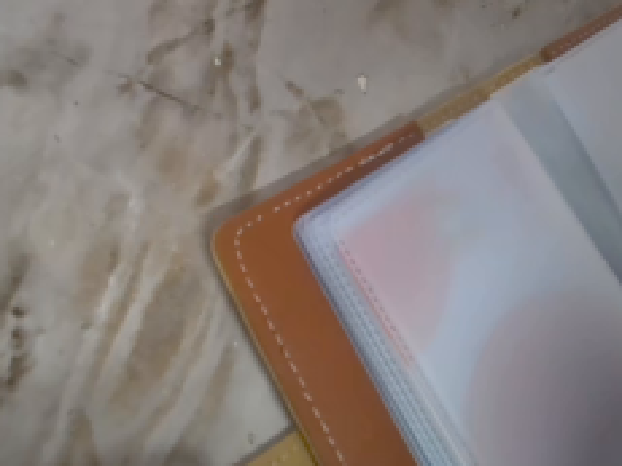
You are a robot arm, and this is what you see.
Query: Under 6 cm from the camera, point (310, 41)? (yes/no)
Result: No.
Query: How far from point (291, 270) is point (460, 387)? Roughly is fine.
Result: Approx. 4 cm.
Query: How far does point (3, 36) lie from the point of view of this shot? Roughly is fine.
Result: Approx. 10 cm.
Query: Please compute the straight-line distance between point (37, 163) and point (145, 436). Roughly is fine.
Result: Approx. 5 cm.
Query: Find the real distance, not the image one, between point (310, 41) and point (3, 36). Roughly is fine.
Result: Approx. 7 cm.
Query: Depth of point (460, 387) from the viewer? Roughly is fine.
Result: Approx. 11 cm.
